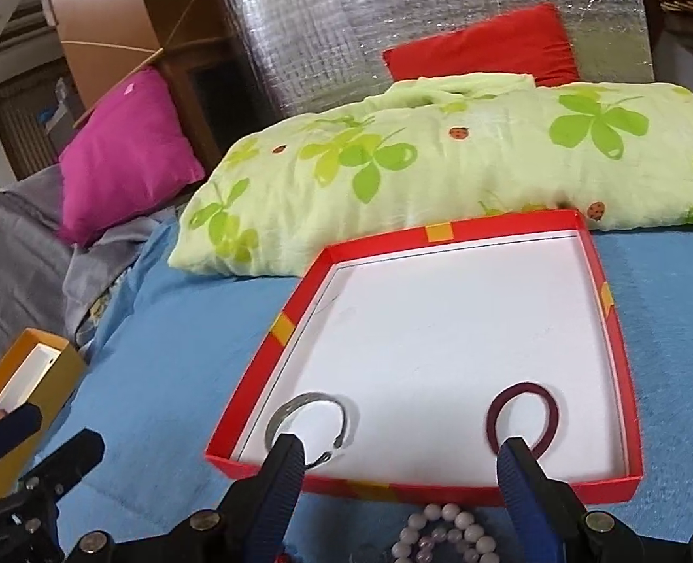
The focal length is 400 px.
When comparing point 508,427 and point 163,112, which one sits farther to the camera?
point 163,112

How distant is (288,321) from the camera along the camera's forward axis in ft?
1.191

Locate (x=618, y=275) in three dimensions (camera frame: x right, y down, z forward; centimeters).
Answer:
(22.5, -1.2, 28.1)

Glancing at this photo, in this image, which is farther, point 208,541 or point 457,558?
point 457,558

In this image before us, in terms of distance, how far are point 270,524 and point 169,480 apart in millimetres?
257

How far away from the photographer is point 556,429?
0.634ft

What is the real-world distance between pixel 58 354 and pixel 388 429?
0.583 meters

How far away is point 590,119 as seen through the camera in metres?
0.305

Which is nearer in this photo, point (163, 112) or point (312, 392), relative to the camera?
point (312, 392)

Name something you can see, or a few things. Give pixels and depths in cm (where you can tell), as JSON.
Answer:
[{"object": "shallow red box", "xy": [628, 386], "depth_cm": 17.3}, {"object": "dark maroon bangle", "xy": [550, 405]}, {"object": "silver bangle", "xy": [318, 402]}, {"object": "open orange box", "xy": [17, 379]}]

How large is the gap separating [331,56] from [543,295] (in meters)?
0.888

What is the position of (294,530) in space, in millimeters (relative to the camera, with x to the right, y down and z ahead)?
(-35, 147, 207)

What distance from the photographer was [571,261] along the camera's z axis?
0.308 m

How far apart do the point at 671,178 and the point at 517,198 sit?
0.156 m

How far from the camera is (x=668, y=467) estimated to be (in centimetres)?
14.6

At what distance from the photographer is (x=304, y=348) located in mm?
349

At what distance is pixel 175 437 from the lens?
31.9cm

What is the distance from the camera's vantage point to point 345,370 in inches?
11.96
